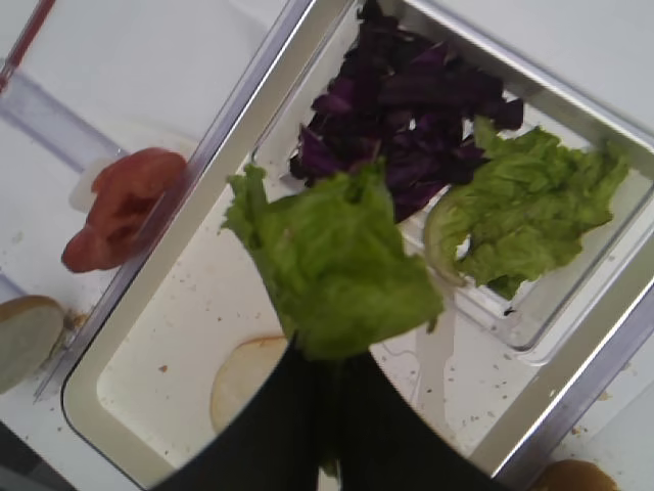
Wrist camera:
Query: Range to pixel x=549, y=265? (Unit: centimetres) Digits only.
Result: 29.0
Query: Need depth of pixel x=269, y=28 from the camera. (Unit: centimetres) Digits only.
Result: 34.0
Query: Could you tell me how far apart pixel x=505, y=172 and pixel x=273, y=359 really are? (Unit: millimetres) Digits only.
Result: 188
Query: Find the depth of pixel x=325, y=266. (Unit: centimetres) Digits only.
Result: 9.5
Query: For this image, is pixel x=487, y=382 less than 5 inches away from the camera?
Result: no
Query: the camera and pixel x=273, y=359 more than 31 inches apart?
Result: no
